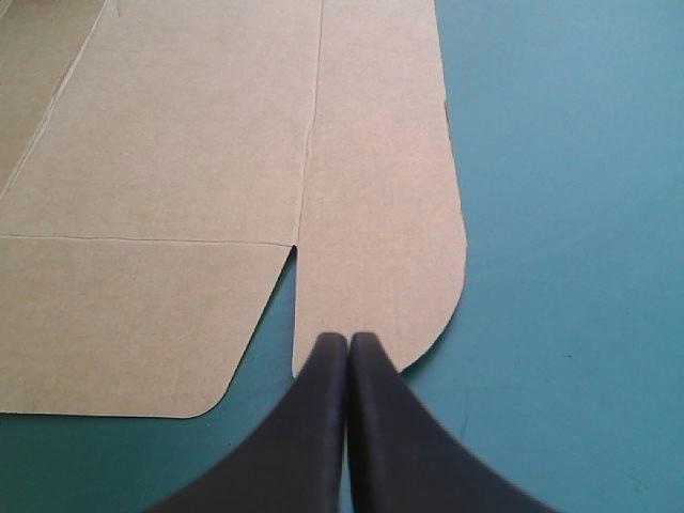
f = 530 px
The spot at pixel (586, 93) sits 0.382 m from the camera.
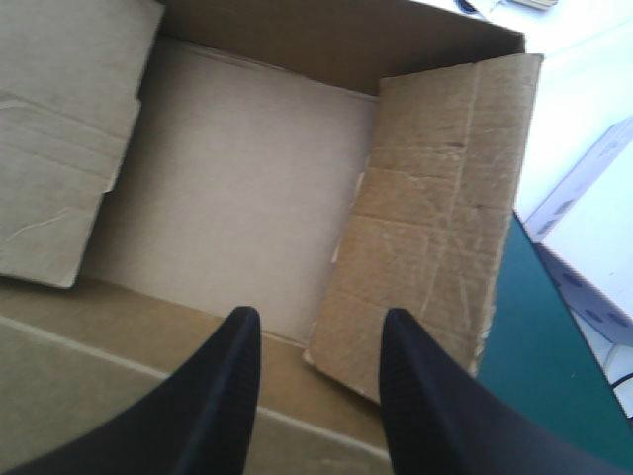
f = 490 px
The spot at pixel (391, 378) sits 0.107 m from the camera.
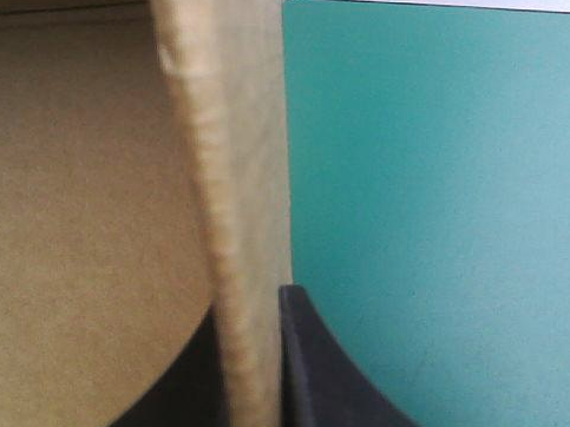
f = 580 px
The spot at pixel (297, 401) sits 0.081 m from the camera.
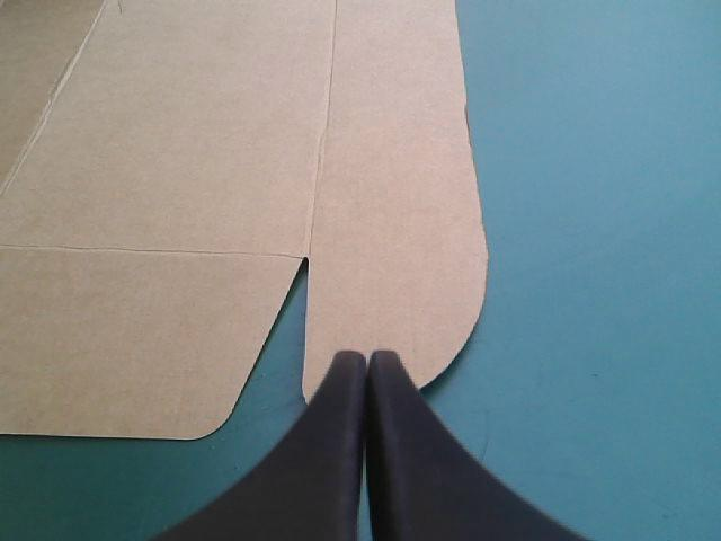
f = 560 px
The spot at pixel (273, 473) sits 0.074 m from the camera.
